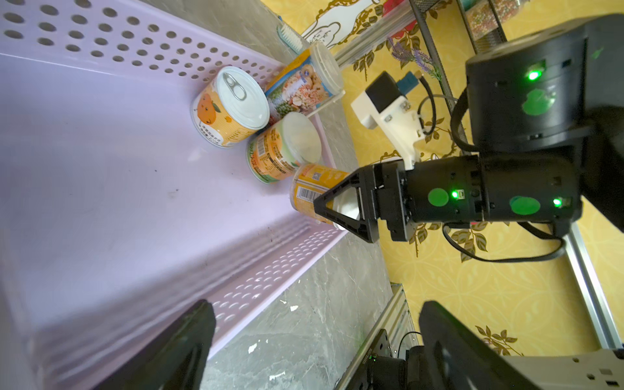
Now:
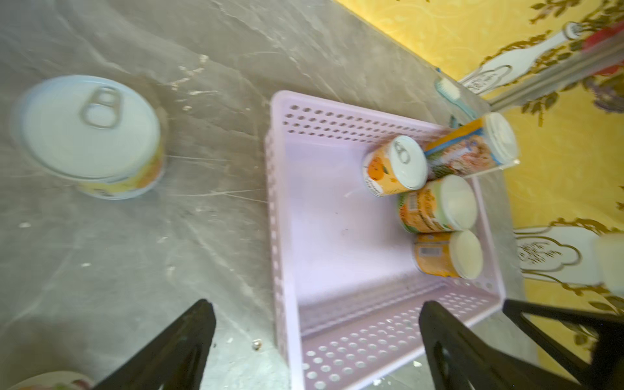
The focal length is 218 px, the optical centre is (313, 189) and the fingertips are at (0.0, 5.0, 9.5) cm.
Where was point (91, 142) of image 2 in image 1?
out of view
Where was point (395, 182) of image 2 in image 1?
[231, 122]
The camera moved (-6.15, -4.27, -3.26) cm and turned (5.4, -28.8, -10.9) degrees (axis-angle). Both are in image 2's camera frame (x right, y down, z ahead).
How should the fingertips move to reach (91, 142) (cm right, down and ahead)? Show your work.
Same point in image 1: out of view, so can't triangulate
Depth by eye ≈ 15.3 cm
Right of the camera ≈ -15.7 cm
Down from the camera ≈ -3.1 cm
Offset = (right, down, depth) − fingertips = (-15.7, -3.1, 15.3) − (0.0, 5.0, 9.5) = (-15.7, -8.1, 5.8) cm
Between the fingers? no
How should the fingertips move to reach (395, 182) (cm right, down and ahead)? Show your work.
Same point in image 1: (231, 122)
Lens distortion: small, but non-square pixels can throw off triangulation
Depth by eye ≈ 30.2 cm
Right of the camera ≈ 11.4 cm
Down from the camera ≈ -0.8 cm
Offset = (right, down, depth) − fingertips = (11.4, -0.8, 30.2) − (0.0, 5.0, 9.5) = (11.4, -5.8, 20.7) cm
Between the fingers? no
